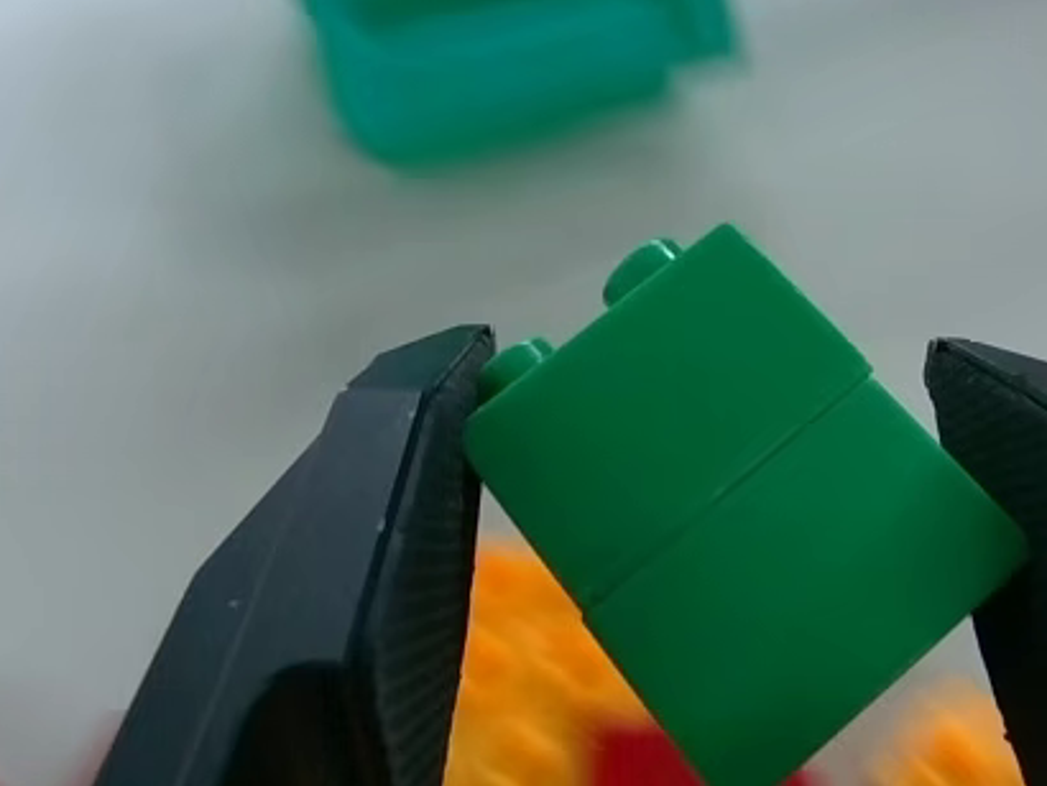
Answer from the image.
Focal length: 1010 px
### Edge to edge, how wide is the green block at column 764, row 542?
39 mm

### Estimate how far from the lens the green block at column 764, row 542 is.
82 mm

